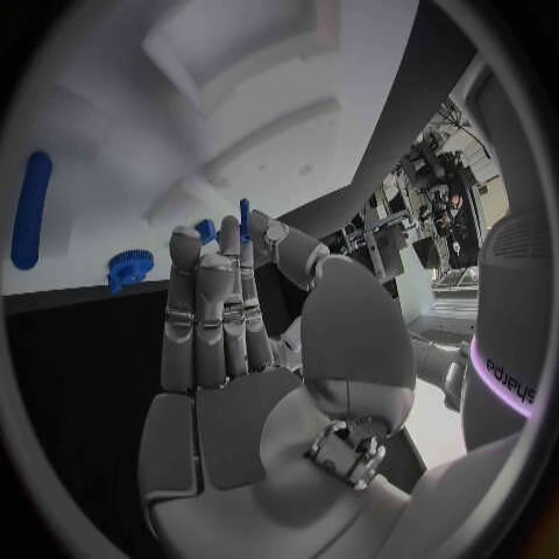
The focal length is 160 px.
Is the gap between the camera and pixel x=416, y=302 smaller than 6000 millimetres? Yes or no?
yes
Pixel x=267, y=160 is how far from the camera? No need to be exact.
12 centimetres
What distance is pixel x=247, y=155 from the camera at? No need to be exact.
11 centimetres
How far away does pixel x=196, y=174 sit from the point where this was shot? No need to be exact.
10 centimetres
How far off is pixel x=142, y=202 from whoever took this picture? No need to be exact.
10 centimetres
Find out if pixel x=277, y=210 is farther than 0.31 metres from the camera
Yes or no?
no
